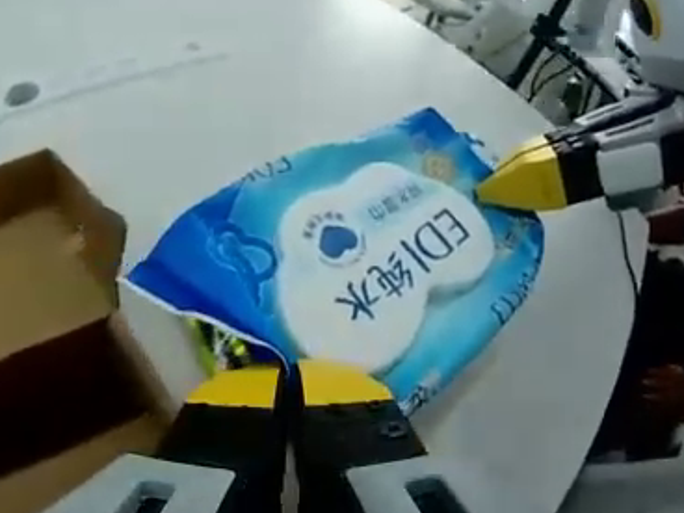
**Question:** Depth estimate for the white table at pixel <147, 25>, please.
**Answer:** That's 0.400m.

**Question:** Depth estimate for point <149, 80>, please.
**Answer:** That's 0.341m.

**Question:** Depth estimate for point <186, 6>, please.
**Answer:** That's 0.452m.

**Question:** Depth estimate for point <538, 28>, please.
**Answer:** That's 0.726m.

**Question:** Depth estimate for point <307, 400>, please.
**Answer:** That's 0.093m.

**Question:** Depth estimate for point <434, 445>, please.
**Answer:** That's 0.241m.

